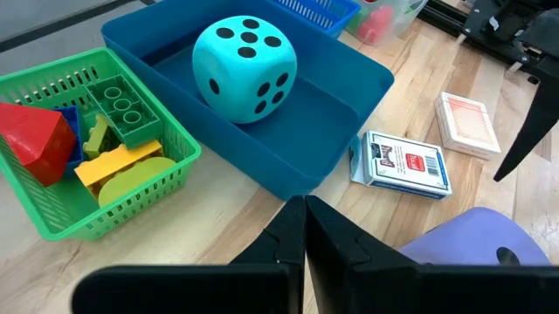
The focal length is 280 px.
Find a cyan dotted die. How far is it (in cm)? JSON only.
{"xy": [243, 55], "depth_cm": 24.9}
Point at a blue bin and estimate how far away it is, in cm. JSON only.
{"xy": [286, 148], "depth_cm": 31.2}
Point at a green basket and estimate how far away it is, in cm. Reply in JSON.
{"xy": [47, 86], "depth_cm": 24.8}
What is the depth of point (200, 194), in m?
0.263
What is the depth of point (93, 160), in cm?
22.2
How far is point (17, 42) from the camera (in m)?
1.454
